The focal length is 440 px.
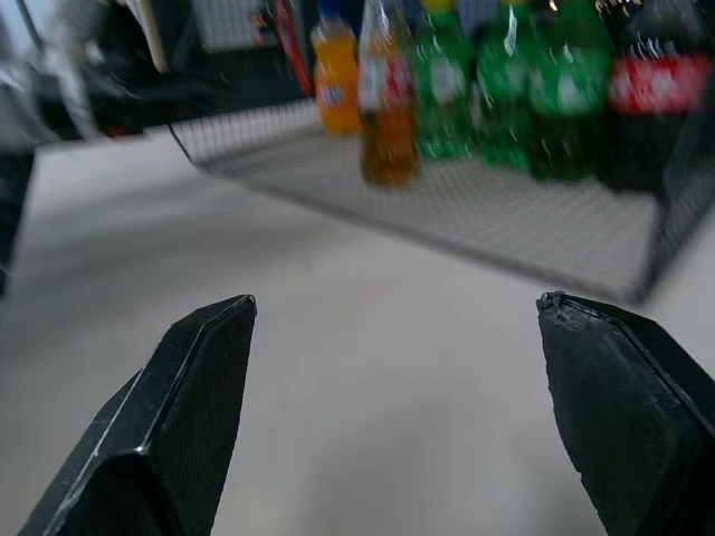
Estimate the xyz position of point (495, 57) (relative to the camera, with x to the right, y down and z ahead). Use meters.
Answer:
(0.123, -0.180, 0.373)

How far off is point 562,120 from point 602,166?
53 mm

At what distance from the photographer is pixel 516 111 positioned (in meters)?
0.38

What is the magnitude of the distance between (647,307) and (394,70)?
25.6cm

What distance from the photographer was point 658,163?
31.2cm

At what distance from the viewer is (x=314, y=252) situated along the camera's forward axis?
11.90 inches

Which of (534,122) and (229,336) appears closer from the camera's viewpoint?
(229,336)

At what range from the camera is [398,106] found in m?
0.36

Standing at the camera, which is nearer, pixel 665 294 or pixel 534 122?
pixel 665 294

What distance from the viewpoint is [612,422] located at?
70 mm

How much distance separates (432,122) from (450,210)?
137 mm

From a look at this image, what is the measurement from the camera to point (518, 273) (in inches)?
9.85

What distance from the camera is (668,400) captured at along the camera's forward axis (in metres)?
0.06

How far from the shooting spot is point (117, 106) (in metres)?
0.32

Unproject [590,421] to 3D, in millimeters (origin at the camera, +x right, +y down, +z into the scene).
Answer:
(42, 27, 76)

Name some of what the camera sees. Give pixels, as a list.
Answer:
- glass bottle (384,105)

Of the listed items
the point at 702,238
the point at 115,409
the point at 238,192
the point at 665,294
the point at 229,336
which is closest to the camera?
the point at 115,409

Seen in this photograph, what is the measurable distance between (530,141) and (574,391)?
336 millimetres
